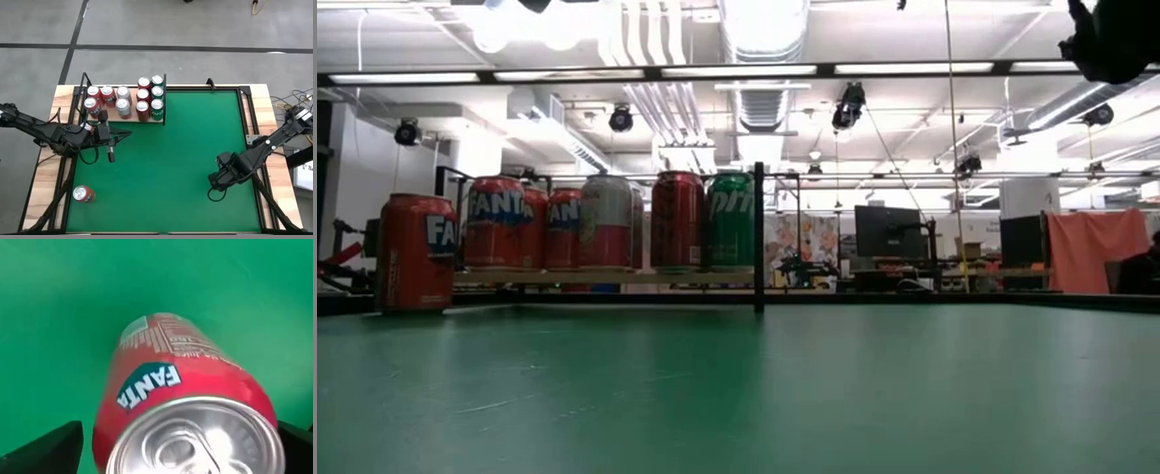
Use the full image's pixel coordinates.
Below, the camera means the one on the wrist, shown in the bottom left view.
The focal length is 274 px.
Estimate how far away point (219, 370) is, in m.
0.084
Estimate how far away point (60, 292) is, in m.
0.174
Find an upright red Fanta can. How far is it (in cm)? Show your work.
Pixel: (182, 385)
Opposite edges: (93, 448), (271, 406)
Span in pixels = √((271 - 93)² + (448 - 406)²) = 183 px
Real span ≈ 5.8 cm
Distance from the camera = focal length × real span / span in pixels = 274 × 5.8 / 183 = 8.7 cm
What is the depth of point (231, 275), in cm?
17.4
